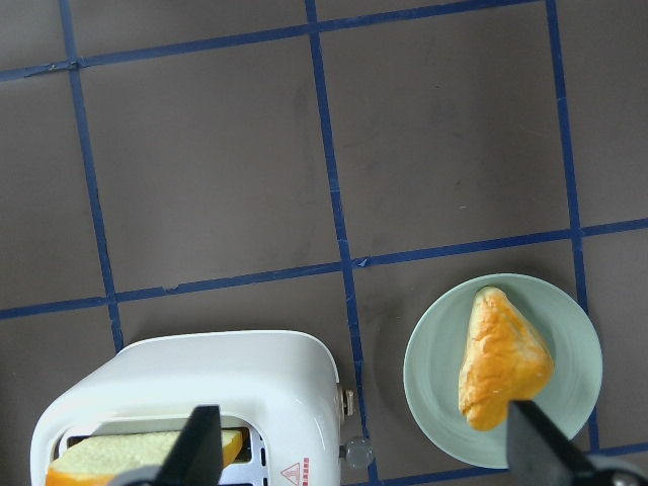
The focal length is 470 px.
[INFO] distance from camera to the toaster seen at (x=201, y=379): 35.1 centimetres
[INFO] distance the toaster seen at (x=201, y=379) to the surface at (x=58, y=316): 23.1 centimetres
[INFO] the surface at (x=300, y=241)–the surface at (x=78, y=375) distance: 27.3 centimetres
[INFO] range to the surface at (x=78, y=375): 49.0 centimetres
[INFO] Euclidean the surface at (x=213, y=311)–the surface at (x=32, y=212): 21.0 centimetres
